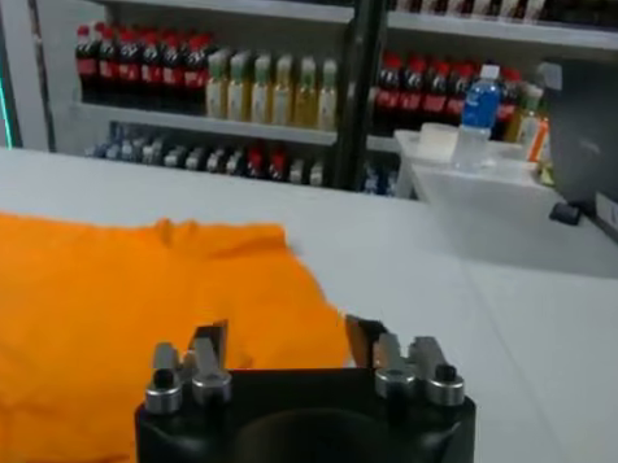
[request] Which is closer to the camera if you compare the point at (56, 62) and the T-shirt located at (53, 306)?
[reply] the T-shirt located at (53, 306)
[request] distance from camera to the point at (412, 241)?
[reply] 57 cm
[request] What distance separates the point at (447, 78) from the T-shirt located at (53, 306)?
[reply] 126 cm
